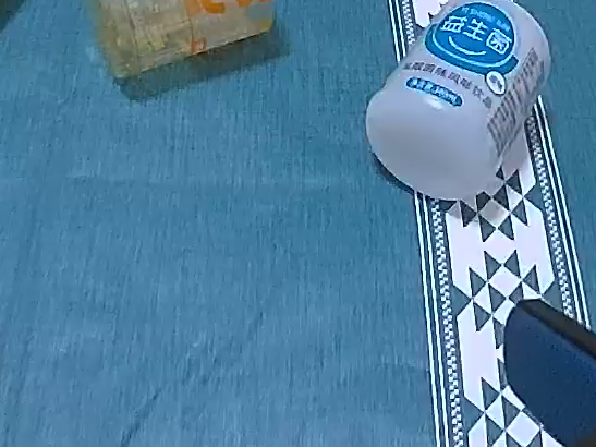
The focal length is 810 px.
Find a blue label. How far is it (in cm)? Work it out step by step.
Pixel: (476, 36)
Opposite edges: (441, 19), (518, 57)
Span in the image = √((518 - 441)² + (57 - 19)²) = 86 px
Physical span ≈ 3.7 cm
Depth = focal length × physical span / span in the image = 810 × 3.7 / 86 = 34.8 cm
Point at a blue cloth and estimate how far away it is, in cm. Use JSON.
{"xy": [216, 302], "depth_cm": 32.4}
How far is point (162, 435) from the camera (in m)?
0.29
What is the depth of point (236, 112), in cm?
38.2
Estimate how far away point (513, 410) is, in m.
0.29
